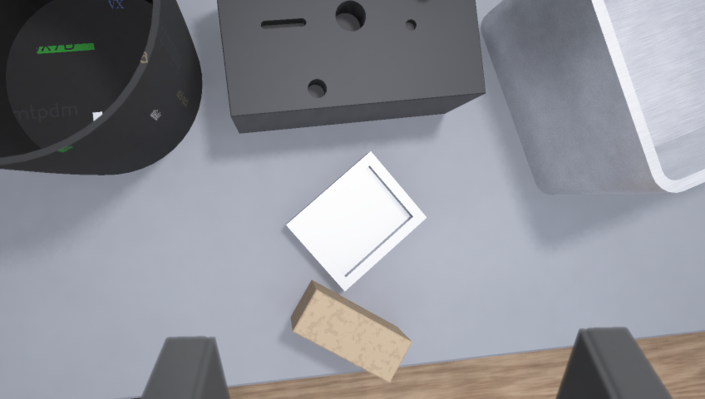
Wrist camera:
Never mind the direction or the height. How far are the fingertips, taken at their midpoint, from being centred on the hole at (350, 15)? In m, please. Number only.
0.138

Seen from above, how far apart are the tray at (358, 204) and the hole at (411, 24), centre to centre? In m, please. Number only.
0.117

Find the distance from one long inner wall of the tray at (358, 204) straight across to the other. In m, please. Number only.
0.047

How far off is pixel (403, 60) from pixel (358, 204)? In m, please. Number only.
0.110

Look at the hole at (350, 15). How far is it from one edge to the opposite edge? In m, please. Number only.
0.018

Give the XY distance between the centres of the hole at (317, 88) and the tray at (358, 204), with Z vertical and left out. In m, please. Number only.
0.084

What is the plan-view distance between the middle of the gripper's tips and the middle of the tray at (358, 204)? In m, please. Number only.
0.039

